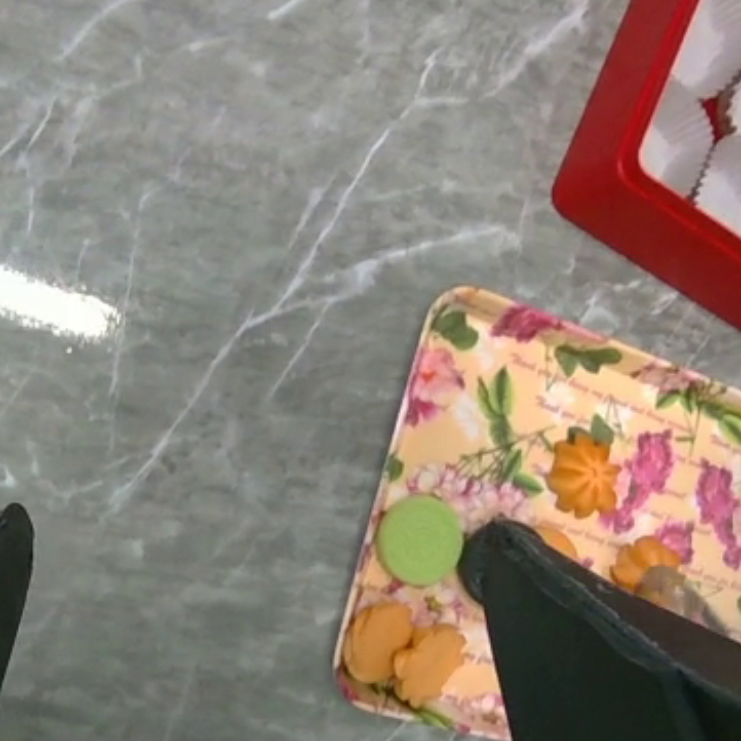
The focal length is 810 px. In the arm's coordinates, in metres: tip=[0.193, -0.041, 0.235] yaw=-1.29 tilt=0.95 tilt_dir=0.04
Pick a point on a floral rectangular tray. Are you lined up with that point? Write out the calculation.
Floral rectangular tray: at (737, 481)
Spot straight below the gripper: (122, 493)
Error right in the image ≈ 0.346 m
Error up in the image ≈ 0.006 m
Image right, in the arm's axes = (cos(yaw), sin(yaw)) = (cos(-1.29), sin(-1.29)) = (0.277, -0.961)
Image up, in the arm's axes = (-sin(yaw), cos(yaw)) = (0.961, 0.277)
Move = error right × image right + error up × image up = 0.346 × (0.277, -0.961) + 0.006 × (0.961, 0.277) = (0.102, -0.331) m
Target = tip + move = (0.193, -0.041) + (0.102, -0.331) = (0.295, -0.372) m
Length of the move = √(0.102² + (-0.331)²) = 0.346 m
Lined up (within 0.02 m)? 0.346 ≥ 0.02, so no
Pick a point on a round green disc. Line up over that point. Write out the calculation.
Round green disc: at (419, 532)
Spot straight below the gripper: (122, 493)
Error right in the image ≈ 0.142 m
Error up in the image ≈ -0.019 m
Image right, in the arm's axes = (cos(yaw), sin(yaw)) = (cos(-1.29), sin(-1.29)) = (0.277, -0.961)
Image up, in the arm's axes = (-sin(yaw), cos(yaw)) = (0.961, 0.277)
Move = error right × image right + error up × image up = 0.142 × (0.277, -0.961) + (-0.019) × (0.961, 0.277) = (0.021, -0.142) m
Target = tip + move = (0.193, -0.041) + (0.021, -0.142) = (0.214, -0.183) m
Length of the move = √(0.021² + (-0.142)²) = 0.144 m
Lined up already (within 0.02 m)? 0.144 ≥ 0.02, so no
